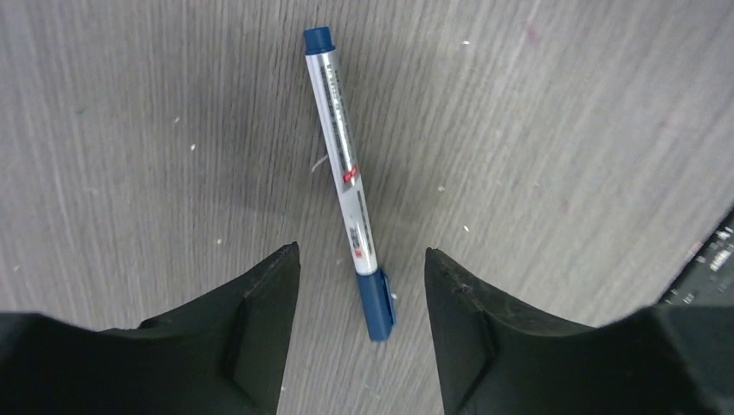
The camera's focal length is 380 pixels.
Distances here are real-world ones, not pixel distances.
Q1. dist the point at <64, 31> to the point at <37, 360>? Answer in a sentence.
A1. I get 14 cm.

Q2. Tell me how far it is between the point at <209, 104> and the point at <701, 145>. Tell me briefly.
A2. Somewhere around 19 cm.

Q3. Of the point at <367, 375> and the point at <350, 270>, which one is farther from the camera? Tell me briefly.
A3. The point at <367, 375>.

